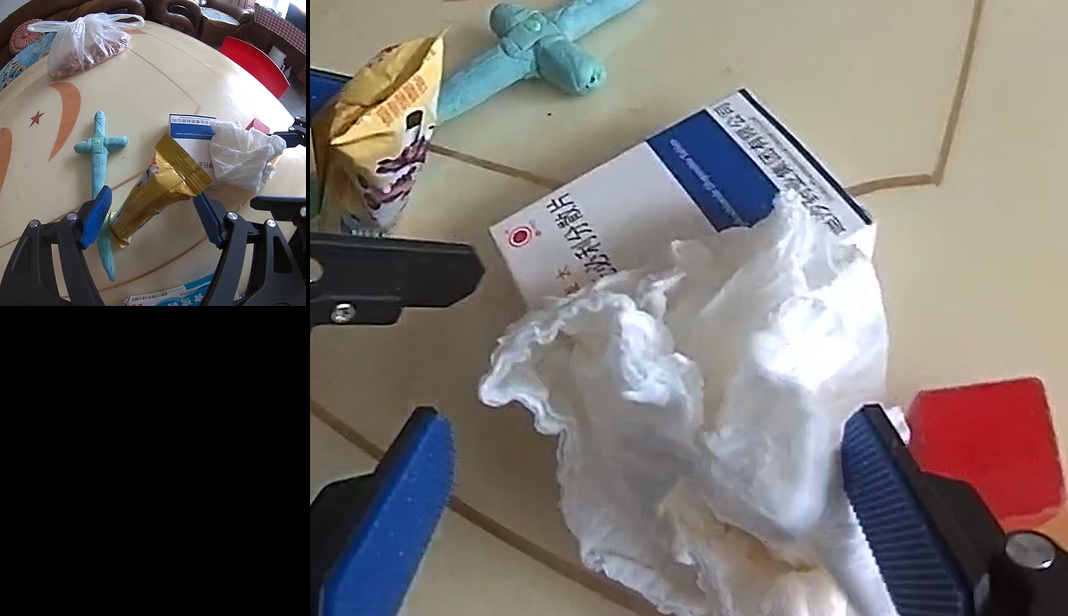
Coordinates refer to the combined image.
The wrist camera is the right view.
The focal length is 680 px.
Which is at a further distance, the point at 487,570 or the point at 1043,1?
the point at 1043,1

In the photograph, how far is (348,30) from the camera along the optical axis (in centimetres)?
28.5

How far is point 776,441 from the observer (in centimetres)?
10.9

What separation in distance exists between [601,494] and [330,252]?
0.072m

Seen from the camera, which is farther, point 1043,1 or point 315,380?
point 1043,1

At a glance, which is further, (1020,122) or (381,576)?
(1020,122)

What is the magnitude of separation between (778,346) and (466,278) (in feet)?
0.254

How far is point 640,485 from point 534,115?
0.155 m

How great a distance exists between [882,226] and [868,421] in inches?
3.56

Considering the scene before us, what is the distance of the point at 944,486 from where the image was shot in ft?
0.305

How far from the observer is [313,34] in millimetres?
291

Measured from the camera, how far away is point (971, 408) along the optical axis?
126 mm

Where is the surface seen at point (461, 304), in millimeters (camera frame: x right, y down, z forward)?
(-68, 0, 195)

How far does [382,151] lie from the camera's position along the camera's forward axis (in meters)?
0.140

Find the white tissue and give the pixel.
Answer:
(721, 404)

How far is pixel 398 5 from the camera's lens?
0.287 meters

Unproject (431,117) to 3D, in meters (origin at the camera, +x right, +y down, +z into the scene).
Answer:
(-0.060, -0.044, 0.146)

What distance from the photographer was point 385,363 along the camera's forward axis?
18.9 centimetres
